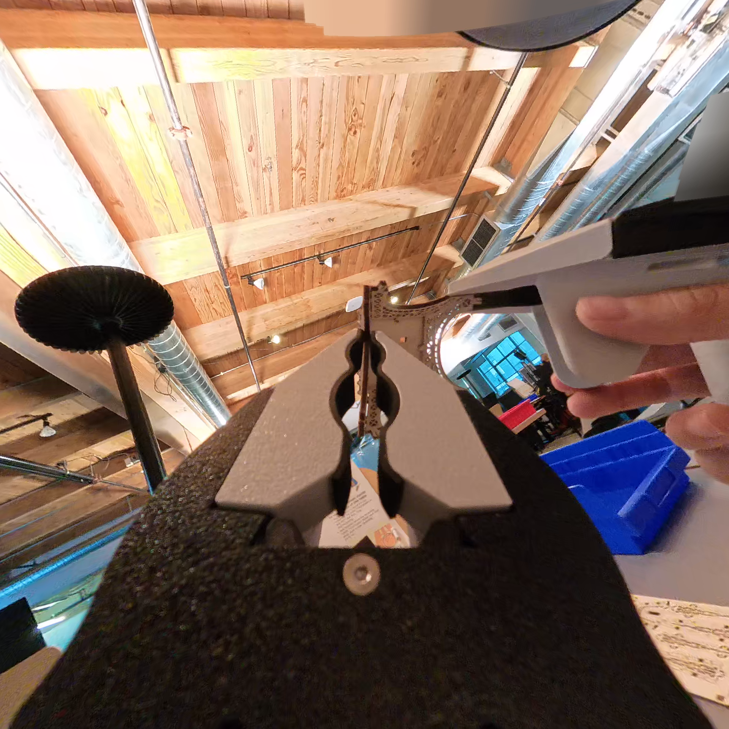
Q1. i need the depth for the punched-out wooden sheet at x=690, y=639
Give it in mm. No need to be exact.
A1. 261 mm

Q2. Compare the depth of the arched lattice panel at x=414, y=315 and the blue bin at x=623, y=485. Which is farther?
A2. the blue bin

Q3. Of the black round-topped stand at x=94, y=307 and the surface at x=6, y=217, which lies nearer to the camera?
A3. the black round-topped stand at x=94, y=307

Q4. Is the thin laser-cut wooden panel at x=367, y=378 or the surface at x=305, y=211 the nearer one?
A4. the thin laser-cut wooden panel at x=367, y=378

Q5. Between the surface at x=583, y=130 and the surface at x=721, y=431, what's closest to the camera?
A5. the surface at x=721, y=431

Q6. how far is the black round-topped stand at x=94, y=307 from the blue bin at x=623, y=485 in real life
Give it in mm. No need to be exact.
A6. 1443 mm

